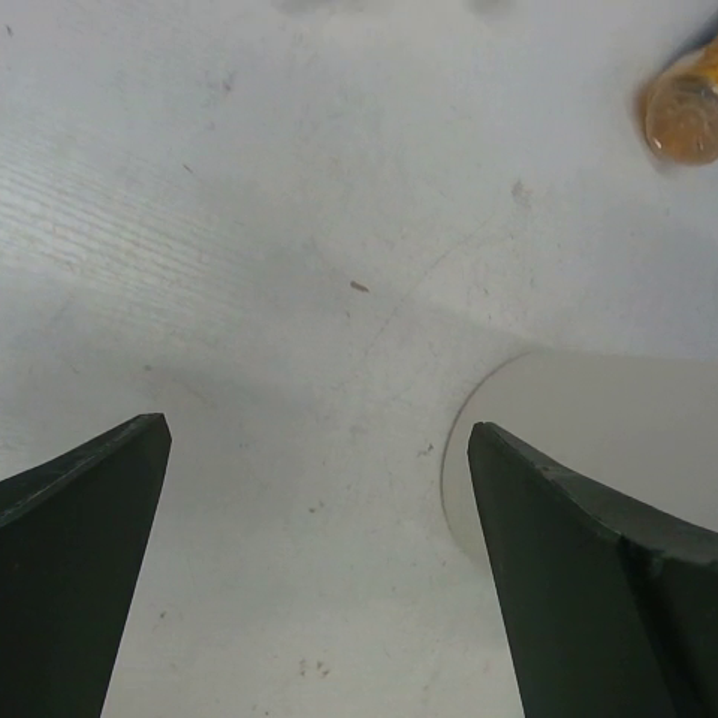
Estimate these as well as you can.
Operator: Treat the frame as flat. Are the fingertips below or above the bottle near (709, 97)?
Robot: Below.
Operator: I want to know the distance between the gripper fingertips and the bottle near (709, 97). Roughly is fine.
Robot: Roughly 369 millimeters.
